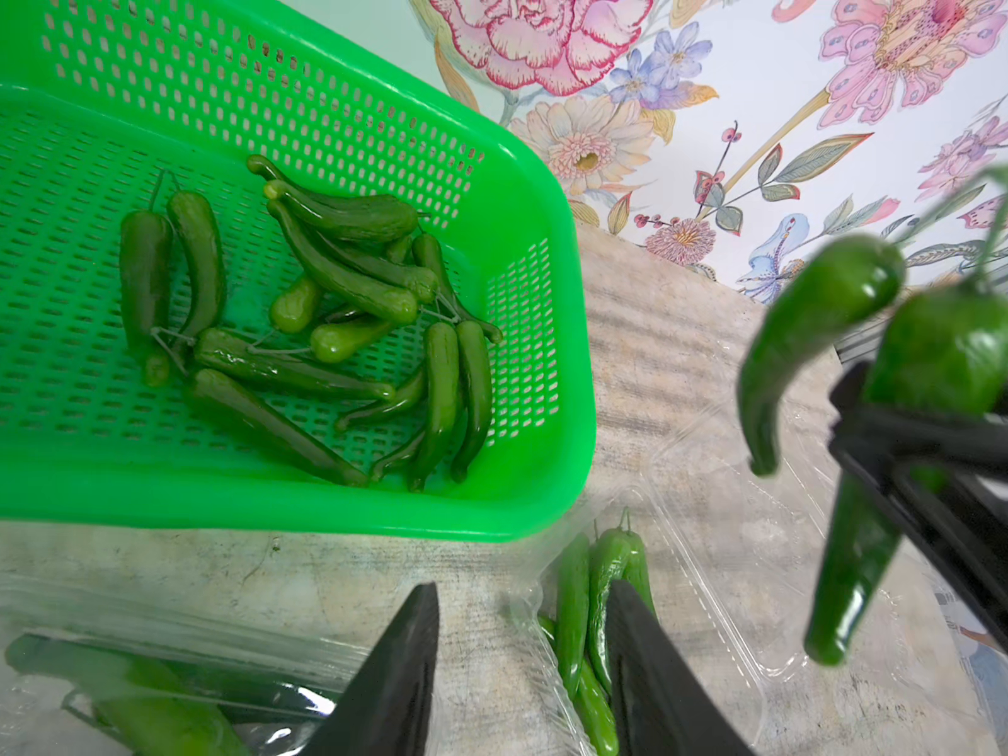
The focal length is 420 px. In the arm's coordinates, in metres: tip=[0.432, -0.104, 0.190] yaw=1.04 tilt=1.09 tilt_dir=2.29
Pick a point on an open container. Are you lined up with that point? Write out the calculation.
Open container: pixel (712, 622)
Going straight down, the gripper lands at: (357, 623)
Gap right in the picture ~ 0.287 m
Gap up in the picture ~ 0.003 m
Picture right, in the arm's axes = (cos(yaw), sin(yaw)) = (cos(1.04), sin(1.04)) = (0.506, 0.862)
Picture up, in the arm's axes = (-sin(yaw), cos(yaw)) = (-0.862, 0.506)
Move = gap right * picture right + gap up * picture up = 0.287 * (0.506, 0.862) + 0.003 * (-0.862, 0.506) = (0.143, 0.249) m
New position = tip + move = (0.432, -0.104) + (0.143, 0.249) = (0.575, 0.145) m
Length of the move = sqrt(0.143**2 + 0.249**2) = 0.287 m
Lined up (within 0.02 m)? 0.287 >= 0.02, so no
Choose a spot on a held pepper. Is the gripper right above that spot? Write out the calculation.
Held pepper: pixel (948, 348)
Going straight down, the gripper lands at: (357, 623)
Gap right in the picture ~ 0.052 m
Gap up in the picture ~ 0.041 m
Picture right, in the arm's axes = (cos(yaw), sin(yaw)) = (cos(1.04), sin(1.04)) = (0.506, 0.862)
Picture up, in the arm's axes = (-sin(yaw), cos(yaw)) = (-0.862, 0.506)
Move = gap right * picture right + gap up * picture up = 0.052 * (0.506, 0.862) + 0.041 * (-0.862, 0.506) = (-0.009, 0.066) m
New position = tip + move = (0.432, -0.104) + (-0.009, 0.066) = (0.423, -0.038) m
Length of the move = sqrt((-0.009)**2 + 0.066**2) = 0.067 m
Lined up (within 0.02 m)? 0.067 >= 0.02, so no
